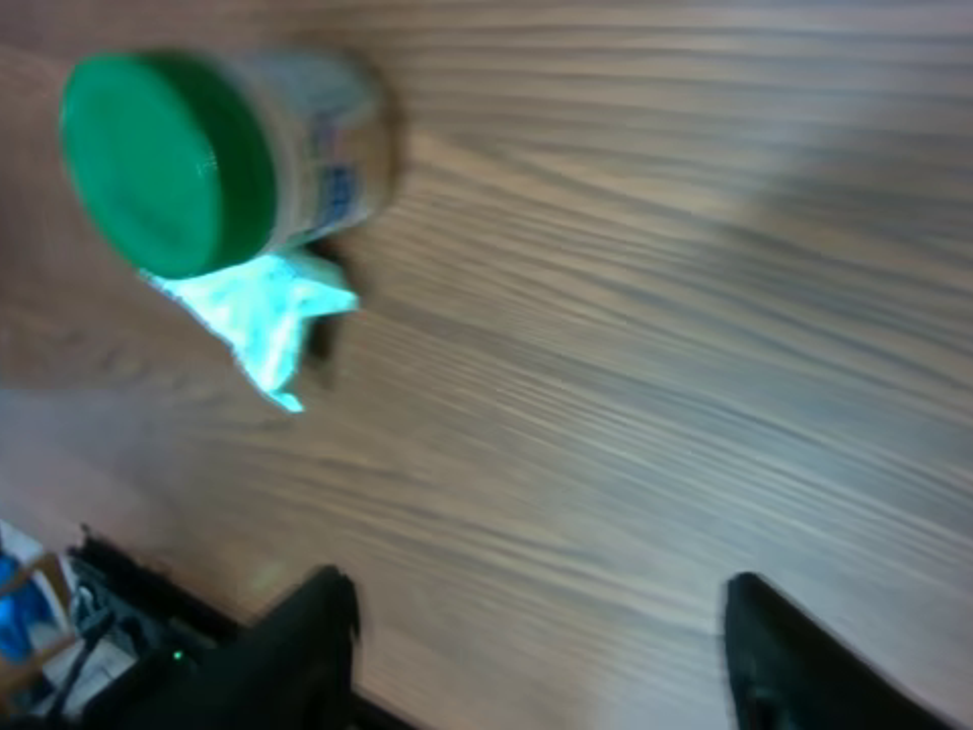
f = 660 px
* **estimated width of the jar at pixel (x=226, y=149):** 0.063m
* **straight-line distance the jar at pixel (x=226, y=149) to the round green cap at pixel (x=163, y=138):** 0.018m
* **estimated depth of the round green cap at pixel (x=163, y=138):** 0.184m
